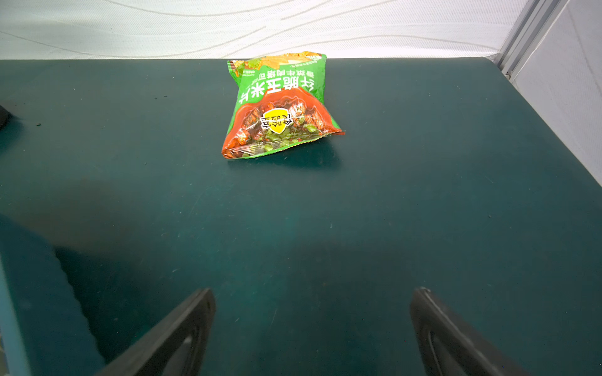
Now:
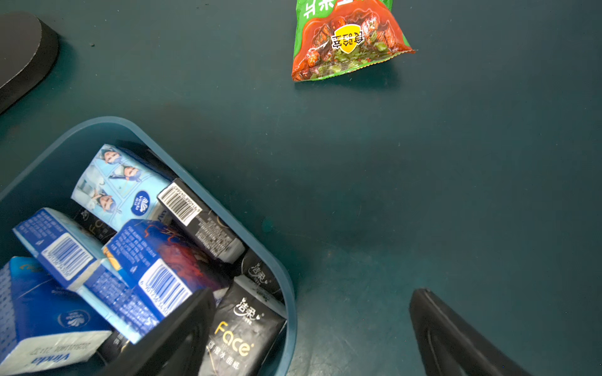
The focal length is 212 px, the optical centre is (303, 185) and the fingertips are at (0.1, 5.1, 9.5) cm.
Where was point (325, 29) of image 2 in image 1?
[255, 112]
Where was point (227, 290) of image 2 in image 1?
out of view
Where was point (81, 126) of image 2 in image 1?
out of view
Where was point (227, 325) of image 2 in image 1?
out of view
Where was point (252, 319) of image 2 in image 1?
out of view
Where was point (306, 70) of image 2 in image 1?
[237, 148]
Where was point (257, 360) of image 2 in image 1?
out of view
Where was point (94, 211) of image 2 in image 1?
out of view
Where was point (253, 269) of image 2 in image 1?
out of view
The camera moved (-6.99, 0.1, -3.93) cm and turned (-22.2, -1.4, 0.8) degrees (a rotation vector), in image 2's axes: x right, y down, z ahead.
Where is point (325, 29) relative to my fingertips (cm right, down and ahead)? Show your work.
Match in image 1: (255, 112)
Lens distortion: small
With the camera's turn undone = (255, 112) rotated by (22.2, 1.4, -0.8) degrees = (247, 1)
Disparity in x = 247 - 325 = -78 px
Pixels from centre = 247 - 303 = -56 px
Depth = (focal length * move right - pixels from centre * move ahead) / disparity = (212 * (-6.99) - (-56) * (-3.93)) / (-78) = (-1481.88 - 220.08) / (-78) = -1701.96 / (-78) = 21.8 cm
Right of the camera ≈ 2.3 cm
Down from the camera ≈ -15.0 cm
From the fingertips = (right, down, depth) - fingertips = (2.3, -15.0, 21.8) - (0.1, 5.1, 9.5) = (2.2, -20.1, 12.3) cm
If I closed now, would that point be between the fingertips? no
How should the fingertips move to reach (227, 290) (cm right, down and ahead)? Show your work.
Match in image 1: out of view, so can't triangulate
Depth by eye ≈ 16.1 cm
Right of the camera ≈ -5.8 cm
Down from the camera ≈ 7.5 cm
From the fingertips = (right, down, depth) - fingertips = (-5.8, 7.5, 16.1) - (0.1, 5.1, 9.5) = (-5.9, 2.4, 6.6) cm
If I closed now, would that point be between the fingertips? no
